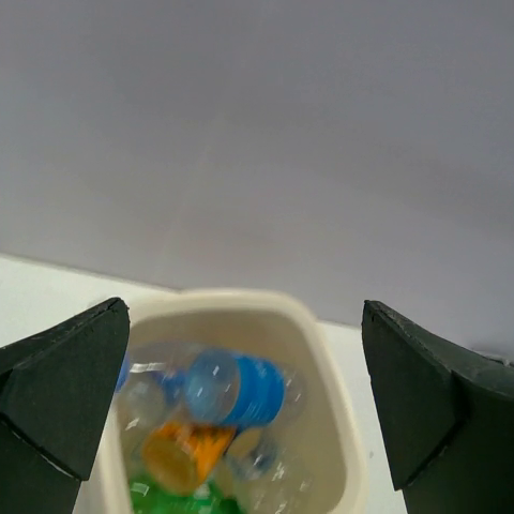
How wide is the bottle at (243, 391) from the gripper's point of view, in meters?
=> 0.058 meters
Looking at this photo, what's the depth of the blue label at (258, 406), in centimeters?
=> 35.0 centimeters
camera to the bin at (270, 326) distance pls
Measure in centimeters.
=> 40.6 centimeters
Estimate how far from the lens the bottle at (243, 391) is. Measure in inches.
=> 13.3 inches
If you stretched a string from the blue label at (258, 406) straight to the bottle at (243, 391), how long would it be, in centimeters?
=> 2.3 centimeters
